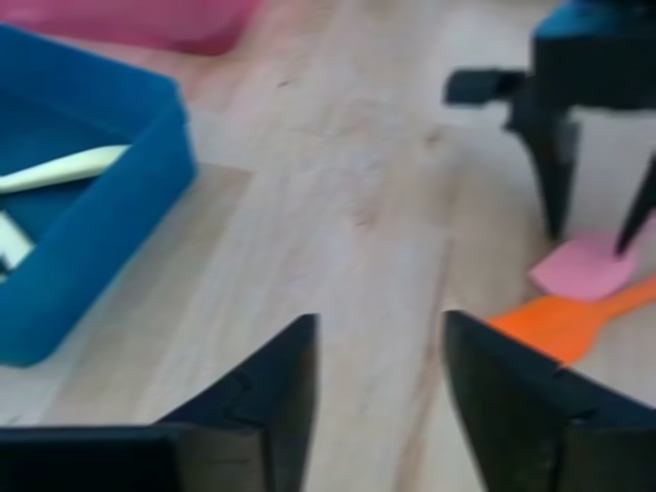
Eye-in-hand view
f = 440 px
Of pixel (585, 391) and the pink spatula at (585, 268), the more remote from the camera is the pink spatula at (585, 268).
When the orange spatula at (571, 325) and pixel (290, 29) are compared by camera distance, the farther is pixel (290, 29).
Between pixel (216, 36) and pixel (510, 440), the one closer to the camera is pixel (510, 440).
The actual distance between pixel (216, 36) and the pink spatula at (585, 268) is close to 33.2 centimetres.
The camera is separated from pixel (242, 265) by 27.7 centimetres.
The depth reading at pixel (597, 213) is 28.1 centimetres.
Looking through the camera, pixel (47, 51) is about 30.6 centimetres away.
